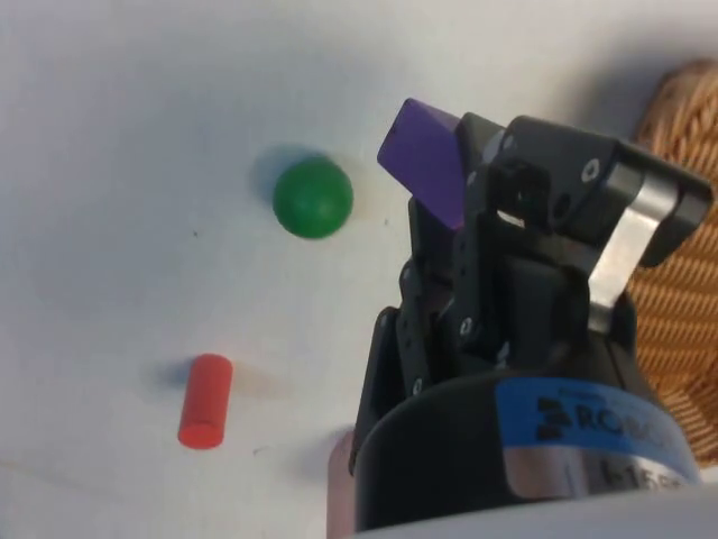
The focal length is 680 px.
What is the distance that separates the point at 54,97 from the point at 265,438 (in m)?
0.304

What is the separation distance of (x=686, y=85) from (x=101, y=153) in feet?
0.983

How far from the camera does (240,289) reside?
0.437m

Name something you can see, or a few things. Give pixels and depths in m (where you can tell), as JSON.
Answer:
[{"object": "block", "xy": [424, 161]}, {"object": "green ball", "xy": [313, 198], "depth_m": 0.347}]

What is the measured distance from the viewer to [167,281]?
42.9 centimetres

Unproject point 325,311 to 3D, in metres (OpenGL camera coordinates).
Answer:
(-0.024, -0.020, -0.453)

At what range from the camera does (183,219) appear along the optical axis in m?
0.399

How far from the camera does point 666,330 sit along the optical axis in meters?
0.454

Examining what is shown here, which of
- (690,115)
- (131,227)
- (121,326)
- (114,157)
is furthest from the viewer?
(121,326)

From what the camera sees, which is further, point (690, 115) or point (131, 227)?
point (131, 227)

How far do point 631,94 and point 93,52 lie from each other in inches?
10.66

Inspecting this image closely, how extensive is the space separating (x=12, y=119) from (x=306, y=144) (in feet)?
0.493

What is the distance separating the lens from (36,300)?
436 mm

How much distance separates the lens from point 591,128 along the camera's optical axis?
37.0 cm

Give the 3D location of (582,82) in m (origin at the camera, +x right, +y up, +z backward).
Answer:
(0.113, 0.102, -0.352)

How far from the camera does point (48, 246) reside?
0.408 m

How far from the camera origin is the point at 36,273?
0.422 meters

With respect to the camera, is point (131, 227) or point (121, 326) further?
point (121, 326)
